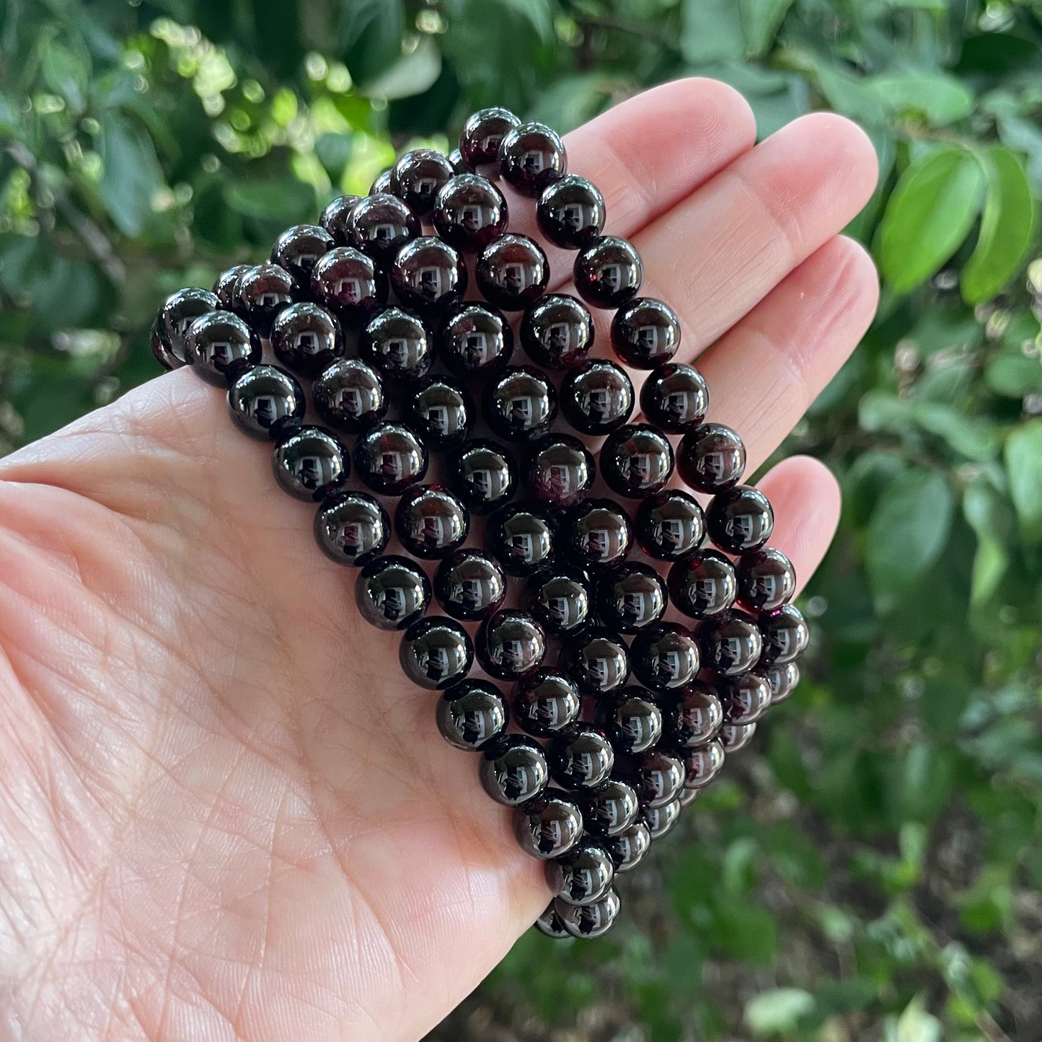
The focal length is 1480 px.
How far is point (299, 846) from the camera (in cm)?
17.0
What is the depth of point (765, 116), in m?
0.19
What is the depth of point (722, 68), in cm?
19.0
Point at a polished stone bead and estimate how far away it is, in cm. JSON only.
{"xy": [352, 528], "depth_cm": 16.8}
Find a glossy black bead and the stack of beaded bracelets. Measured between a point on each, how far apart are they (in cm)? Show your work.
Glossy black bead: pixel (349, 285), depth ≈ 17.2 cm
Stack of beaded bracelets: pixel (533, 533), depth ≈ 17.3 cm
Difference across the image ≈ 3.6 cm
Depth difference = 17.3 - 17.2 = 0.1 cm
Straight-line distance = sqrt(difference across the image^2 + depth difference^2) = sqrt(3.6^2 + 0.1^2) = 3.6 cm
